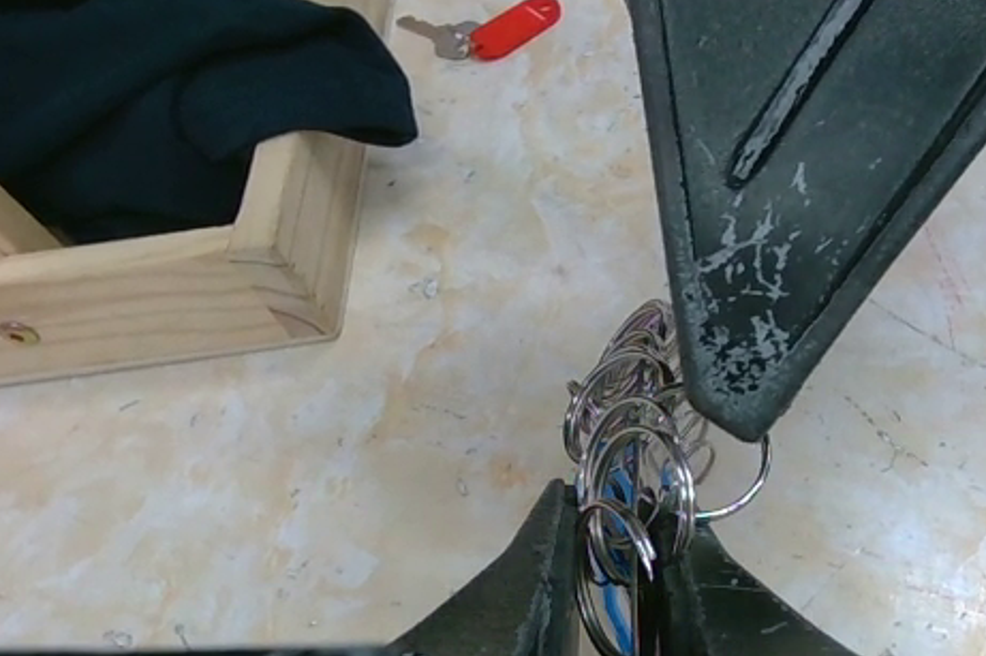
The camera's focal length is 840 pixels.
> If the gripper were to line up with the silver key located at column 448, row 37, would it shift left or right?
Left, that's it.
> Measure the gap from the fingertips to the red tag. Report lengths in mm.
roughly 312 millimetres
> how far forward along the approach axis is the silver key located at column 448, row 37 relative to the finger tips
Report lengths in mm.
The silver key located at column 448, row 37: 300 millimetres.
